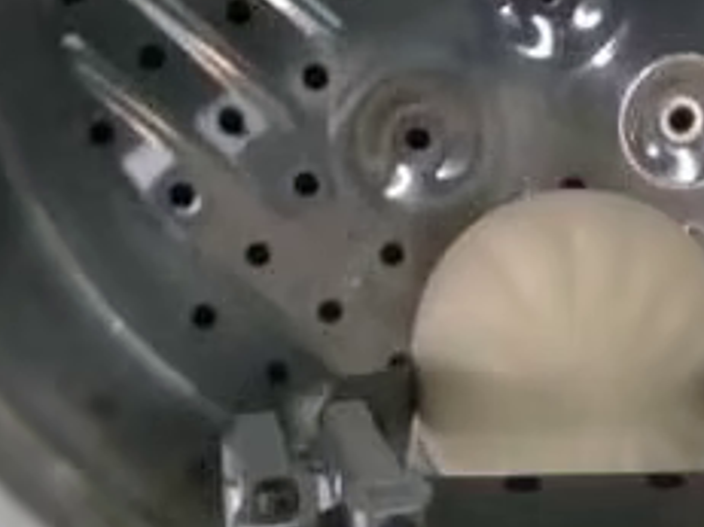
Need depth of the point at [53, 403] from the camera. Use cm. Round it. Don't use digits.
Twenty-three centimetres.
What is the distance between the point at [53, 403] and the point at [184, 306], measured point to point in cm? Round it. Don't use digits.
Six centimetres.
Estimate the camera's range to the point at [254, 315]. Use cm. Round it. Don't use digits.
Twenty-eight centimetres.
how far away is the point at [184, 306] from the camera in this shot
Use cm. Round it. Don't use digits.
Twenty-eight centimetres.
